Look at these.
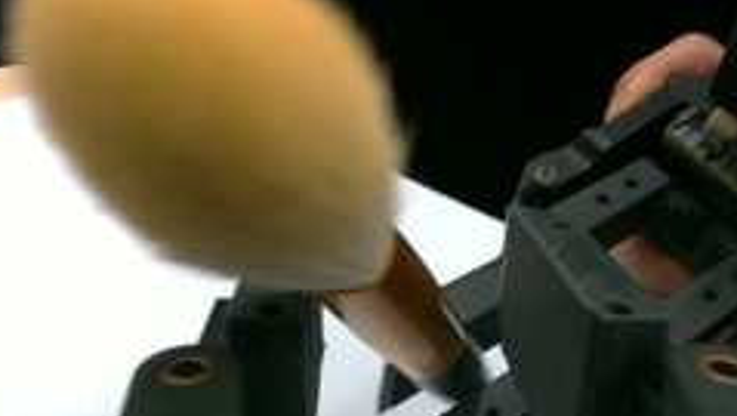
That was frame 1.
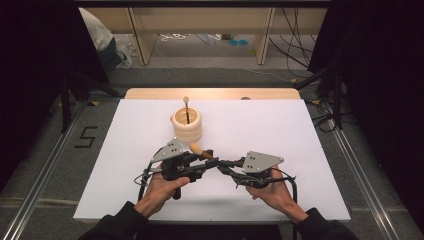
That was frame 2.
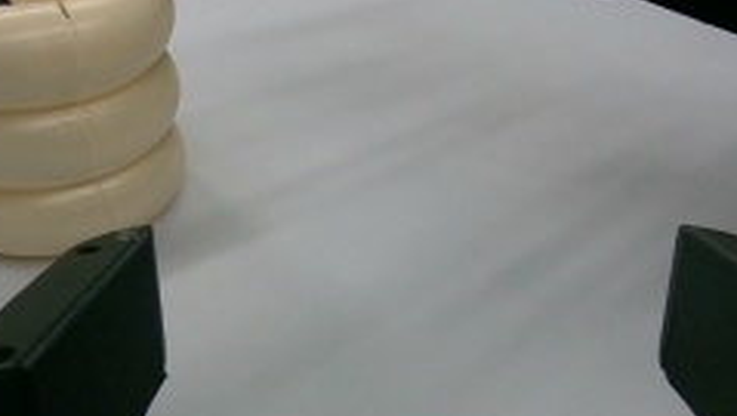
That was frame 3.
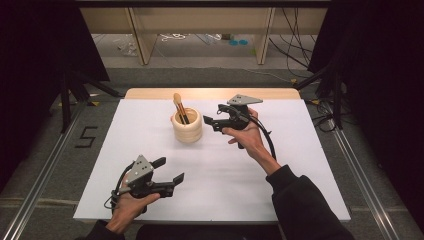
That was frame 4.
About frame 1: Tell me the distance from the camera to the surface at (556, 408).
That's 8.5 cm.
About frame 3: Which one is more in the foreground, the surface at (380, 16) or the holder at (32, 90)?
The holder at (32, 90) is nearer.
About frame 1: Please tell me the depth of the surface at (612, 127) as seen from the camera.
Maybe 17.7 cm.
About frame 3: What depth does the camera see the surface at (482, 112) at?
It's roughly 38.8 cm from the lens.
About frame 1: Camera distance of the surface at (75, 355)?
The camera is 29.5 cm from the surface at (75, 355).
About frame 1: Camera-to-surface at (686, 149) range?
Approximately 16.9 cm.
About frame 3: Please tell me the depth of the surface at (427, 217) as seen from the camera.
It's roughly 30.4 cm from the lens.
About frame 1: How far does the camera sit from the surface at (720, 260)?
Close to 16.5 cm.
